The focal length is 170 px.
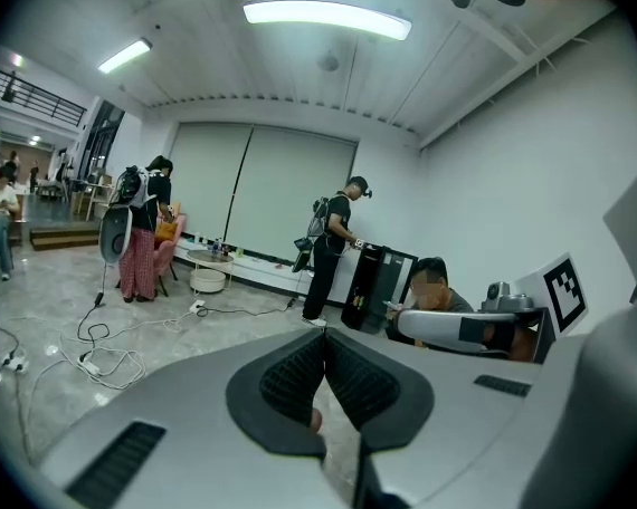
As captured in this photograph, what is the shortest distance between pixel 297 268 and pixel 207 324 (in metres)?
1.128

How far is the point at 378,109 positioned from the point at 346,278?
267.8 centimetres

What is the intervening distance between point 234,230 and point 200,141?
2007mm

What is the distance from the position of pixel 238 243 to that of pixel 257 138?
1.924 meters

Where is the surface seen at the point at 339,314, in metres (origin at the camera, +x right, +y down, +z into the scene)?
(0.307, 0.903, 2.469)

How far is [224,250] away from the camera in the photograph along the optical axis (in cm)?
229.9

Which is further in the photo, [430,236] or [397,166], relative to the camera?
[397,166]

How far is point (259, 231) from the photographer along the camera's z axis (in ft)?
9.120

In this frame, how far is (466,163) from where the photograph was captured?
1386 millimetres

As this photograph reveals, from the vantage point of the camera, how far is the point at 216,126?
2.504 metres

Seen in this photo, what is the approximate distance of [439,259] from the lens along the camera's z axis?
933 mm

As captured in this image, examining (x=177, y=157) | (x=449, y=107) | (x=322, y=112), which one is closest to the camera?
(x=449, y=107)

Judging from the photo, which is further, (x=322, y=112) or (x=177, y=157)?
(x=177, y=157)

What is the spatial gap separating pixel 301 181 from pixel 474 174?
241.0cm

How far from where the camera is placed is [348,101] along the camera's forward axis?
193.1cm

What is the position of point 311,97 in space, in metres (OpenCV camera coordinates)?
(-0.127, -2.419, 2.009)

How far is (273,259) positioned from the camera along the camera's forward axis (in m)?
2.840

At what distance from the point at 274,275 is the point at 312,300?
916 mm

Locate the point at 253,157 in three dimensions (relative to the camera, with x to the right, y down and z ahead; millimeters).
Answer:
(-1162, -1691, 2611)

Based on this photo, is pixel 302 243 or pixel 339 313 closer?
pixel 302 243

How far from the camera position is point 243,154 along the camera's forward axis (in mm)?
2599

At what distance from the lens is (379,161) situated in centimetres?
242.9

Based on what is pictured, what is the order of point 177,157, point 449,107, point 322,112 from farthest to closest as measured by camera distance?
1. point 177,157
2. point 322,112
3. point 449,107
